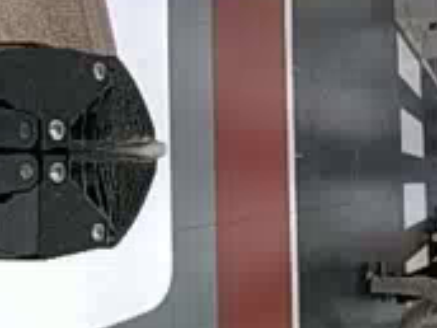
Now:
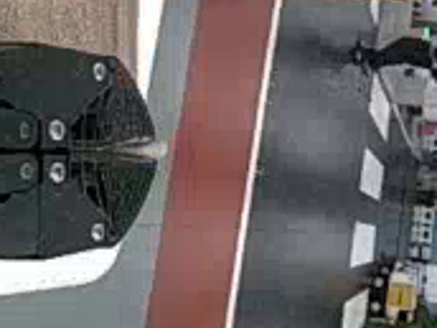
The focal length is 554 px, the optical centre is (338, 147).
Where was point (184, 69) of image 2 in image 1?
[209, 74]
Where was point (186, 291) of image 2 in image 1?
[249, 278]
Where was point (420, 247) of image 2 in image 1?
out of view
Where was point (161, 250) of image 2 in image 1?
[219, 246]
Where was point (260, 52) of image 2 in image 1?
[279, 40]
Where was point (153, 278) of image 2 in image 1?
[217, 272]
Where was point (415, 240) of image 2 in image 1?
out of view
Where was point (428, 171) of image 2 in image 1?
out of view
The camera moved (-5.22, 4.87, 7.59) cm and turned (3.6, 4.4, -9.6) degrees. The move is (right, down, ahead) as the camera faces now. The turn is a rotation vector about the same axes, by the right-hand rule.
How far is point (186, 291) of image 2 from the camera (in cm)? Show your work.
Same point in image 1: (249, 278)
Lens distortion: small
With the camera's turn undone = (249, 278) rotated by (-3.6, -4.4, 9.6) degrees = (179, 297)
Disparity in x = 179 - 186 = -7 px, too small to triangulate
Depth by eye ≈ 246.2 cm
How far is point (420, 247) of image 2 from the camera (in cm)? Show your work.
Same point in image 1: out of view, so can't triangulate
Depth by eye ≈ 1405.9 cm
